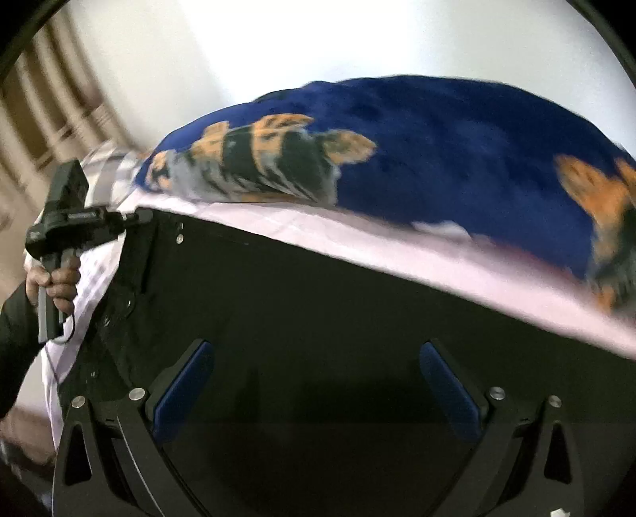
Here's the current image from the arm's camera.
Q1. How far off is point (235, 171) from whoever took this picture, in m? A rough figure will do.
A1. Around 0.24 m.

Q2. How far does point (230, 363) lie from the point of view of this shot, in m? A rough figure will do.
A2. Around 0.17 m.

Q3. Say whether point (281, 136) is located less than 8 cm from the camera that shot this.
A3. No.

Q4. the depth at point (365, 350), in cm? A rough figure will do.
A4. Around 15 cm.

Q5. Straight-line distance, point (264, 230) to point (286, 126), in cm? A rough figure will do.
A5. Around 11 cm.

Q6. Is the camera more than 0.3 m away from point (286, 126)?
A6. No.

